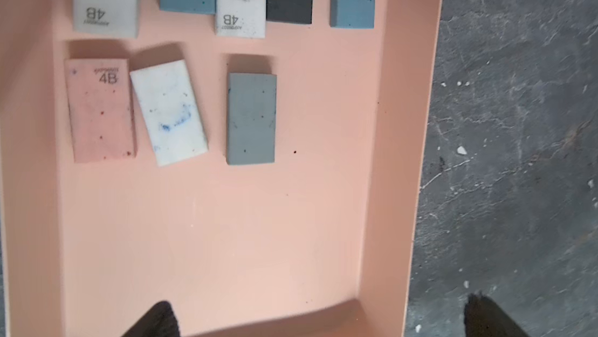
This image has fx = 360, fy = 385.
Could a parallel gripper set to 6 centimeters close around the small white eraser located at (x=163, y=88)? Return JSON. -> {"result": true}
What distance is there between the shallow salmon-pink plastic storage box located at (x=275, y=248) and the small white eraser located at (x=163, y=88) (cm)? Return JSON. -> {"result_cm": 11}
